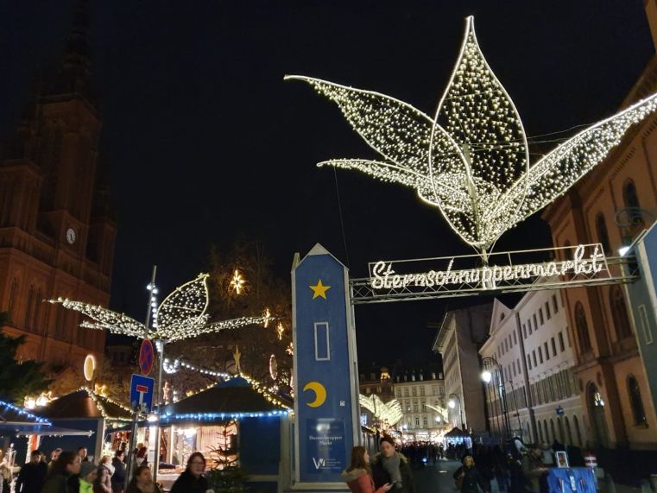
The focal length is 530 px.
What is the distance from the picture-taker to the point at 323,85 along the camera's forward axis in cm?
1286

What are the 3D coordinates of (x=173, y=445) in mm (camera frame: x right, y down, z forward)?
(-8909, 11498, 30702)

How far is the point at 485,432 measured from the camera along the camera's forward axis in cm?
6163

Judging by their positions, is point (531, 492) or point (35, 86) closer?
point (531, 492)

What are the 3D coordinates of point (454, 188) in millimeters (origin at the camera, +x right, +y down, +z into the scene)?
(3486, -1600, 14784)

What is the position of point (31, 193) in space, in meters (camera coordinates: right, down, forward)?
(-31.49, -5.58, 56.37)

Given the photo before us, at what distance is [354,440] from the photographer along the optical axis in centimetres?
1358

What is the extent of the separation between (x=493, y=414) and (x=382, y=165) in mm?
57612

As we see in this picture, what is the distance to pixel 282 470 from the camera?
1449cm

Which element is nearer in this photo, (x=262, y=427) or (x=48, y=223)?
(x=262, y=427)

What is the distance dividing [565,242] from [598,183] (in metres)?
6.36

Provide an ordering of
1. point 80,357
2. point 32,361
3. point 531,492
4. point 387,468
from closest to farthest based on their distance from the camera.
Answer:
1. point 387,468
2. point 531,492
3. point 32,361
4. point 80,357

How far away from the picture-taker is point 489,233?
589 inches

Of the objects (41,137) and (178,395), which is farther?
(41,137)

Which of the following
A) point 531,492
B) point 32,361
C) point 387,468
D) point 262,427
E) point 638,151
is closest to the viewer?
point 387,468

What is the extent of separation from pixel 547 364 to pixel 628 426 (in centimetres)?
1399

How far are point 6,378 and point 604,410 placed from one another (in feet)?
104

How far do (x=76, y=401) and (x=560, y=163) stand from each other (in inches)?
675

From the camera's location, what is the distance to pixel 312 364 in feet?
46.8

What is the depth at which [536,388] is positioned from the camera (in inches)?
1772

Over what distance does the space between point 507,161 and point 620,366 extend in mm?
18662

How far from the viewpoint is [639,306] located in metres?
14.8

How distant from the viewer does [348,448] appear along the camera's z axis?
13.5 m
